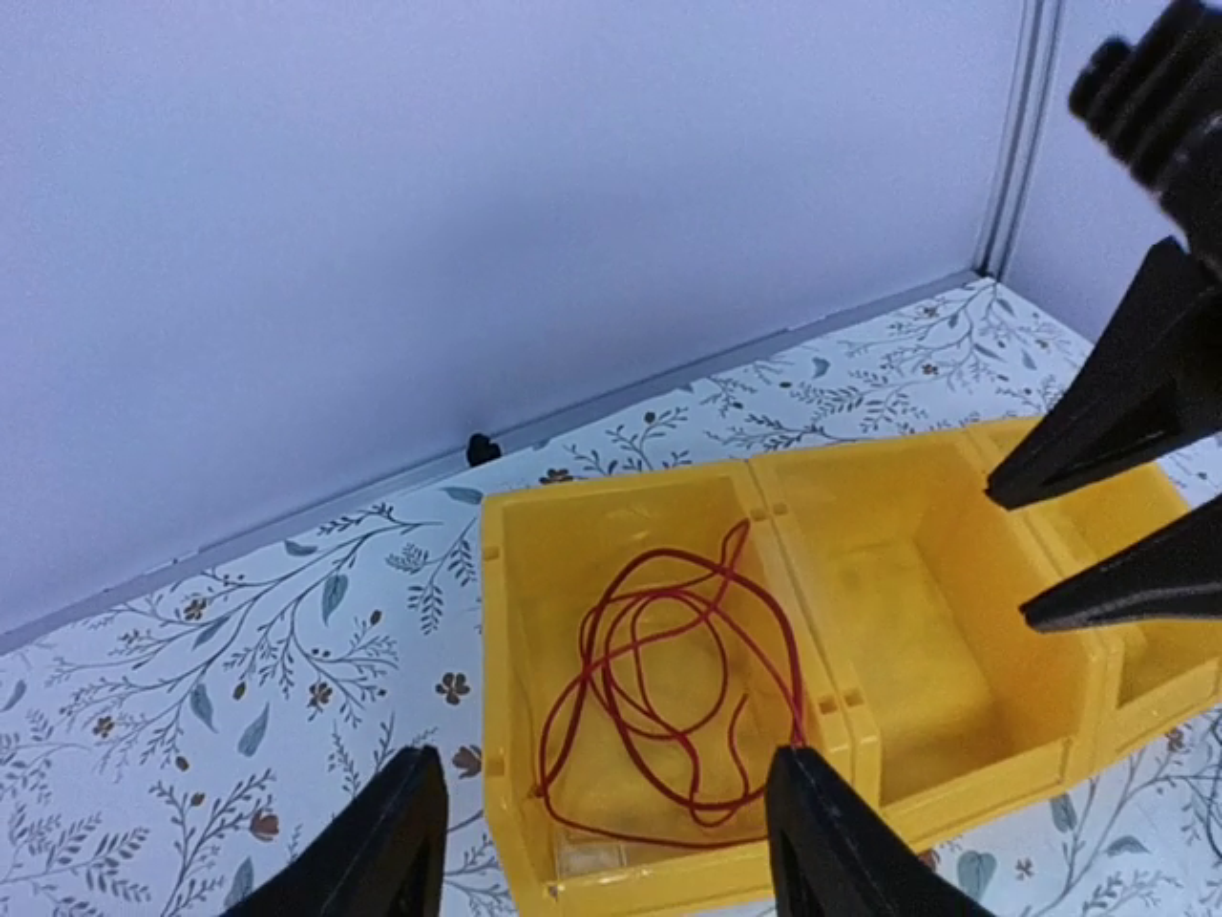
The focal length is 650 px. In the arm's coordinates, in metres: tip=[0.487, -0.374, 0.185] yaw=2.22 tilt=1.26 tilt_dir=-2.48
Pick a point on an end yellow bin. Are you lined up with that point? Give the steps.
End yellow bin: at (558, 543)
Spot straight below the gripper: (616, 895)
Gap right in the image ≈ -0.026 m
Gap up in the image ≈ 0.151 m
Image right, in the arm's axes = (cos(yaw), sin(yaw)) = (cos(2.22), sin(2.22)) = (-0.605, 0.797)
Image up, in the arm's axes = (-sin(yaw), cos(yaw)) = (-0.797, -0.605)
Move = gap right × image right + gap up × image up = -0.026 × (-0.605, 0.797) + 0.151 × (-0.797, -0.605) = (-0.105, -0.112) m
Goal = tip + move = (0.487, -0.374) + (-0.105, -0.112) = (0.382, -0.486) m
Distance to move = √((-0.105)² + (-0.112)²) = 0.154 m
Lined up (within 0.02 m)? 0.154 ≥ 0.02, so no
